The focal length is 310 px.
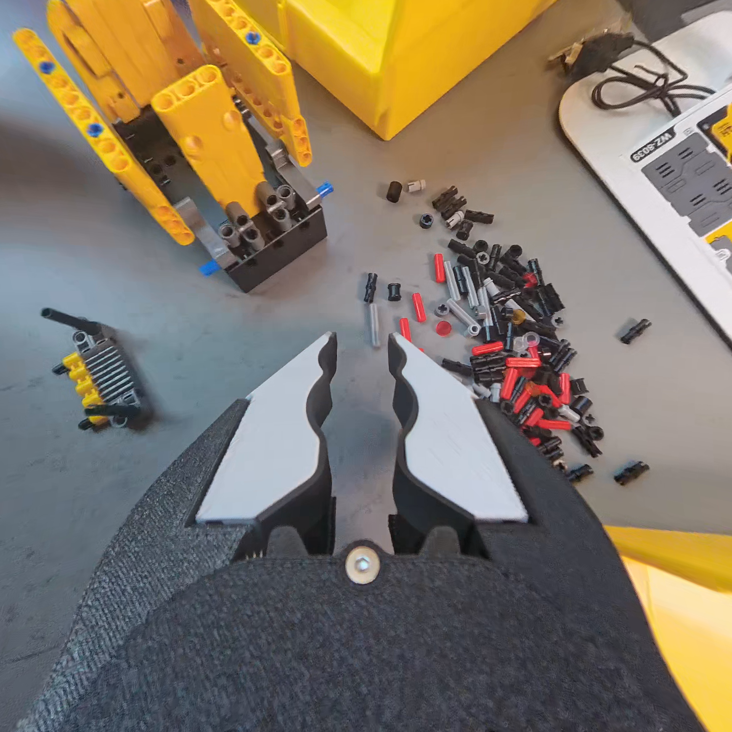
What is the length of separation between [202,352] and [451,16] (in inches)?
7.77

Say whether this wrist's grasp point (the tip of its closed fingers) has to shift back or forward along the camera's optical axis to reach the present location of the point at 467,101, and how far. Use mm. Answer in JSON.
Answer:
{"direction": "forward", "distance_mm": 41}

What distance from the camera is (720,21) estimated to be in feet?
0.664

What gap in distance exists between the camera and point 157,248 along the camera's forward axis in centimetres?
17.2

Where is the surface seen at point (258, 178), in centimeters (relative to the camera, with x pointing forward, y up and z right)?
(13.3, 8.1, -4.7)

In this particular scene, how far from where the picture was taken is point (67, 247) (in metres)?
0.171

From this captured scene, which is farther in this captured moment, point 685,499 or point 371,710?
point 685,499

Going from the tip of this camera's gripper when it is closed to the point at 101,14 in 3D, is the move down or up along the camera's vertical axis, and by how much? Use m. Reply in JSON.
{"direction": "up", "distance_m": 0.120}

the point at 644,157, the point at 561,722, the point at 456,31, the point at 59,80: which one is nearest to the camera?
the point at 561,722

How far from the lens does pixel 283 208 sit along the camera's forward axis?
0.142 meters

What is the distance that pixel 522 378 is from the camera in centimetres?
15.8

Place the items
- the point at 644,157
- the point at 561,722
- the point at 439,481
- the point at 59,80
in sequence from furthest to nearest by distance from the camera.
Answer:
the point at 644,157 > the point at 59,80 > the point at 439,481 > the point at 561,722

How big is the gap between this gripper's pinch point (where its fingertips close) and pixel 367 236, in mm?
64

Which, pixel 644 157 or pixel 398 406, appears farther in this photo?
pixel 644 157

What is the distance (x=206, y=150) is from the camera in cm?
11.0

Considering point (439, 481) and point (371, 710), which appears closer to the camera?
point (371, 710)

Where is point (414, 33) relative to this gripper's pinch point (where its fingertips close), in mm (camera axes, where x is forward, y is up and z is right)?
(-24, 125, 21)

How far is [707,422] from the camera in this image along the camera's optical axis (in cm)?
16.0

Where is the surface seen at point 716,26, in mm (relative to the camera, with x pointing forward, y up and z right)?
(201, 223, 230)

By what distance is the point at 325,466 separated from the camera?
0.242 feet

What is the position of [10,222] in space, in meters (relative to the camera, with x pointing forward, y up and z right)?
(0.173, 0.081, -0.200)

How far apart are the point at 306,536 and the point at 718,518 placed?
0.203m

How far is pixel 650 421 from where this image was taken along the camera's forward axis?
16.0 cm

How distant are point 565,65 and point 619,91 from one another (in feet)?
0.122

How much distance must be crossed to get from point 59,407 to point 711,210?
36.8cm

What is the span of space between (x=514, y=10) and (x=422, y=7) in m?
0.103

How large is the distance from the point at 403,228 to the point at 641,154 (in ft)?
0.485
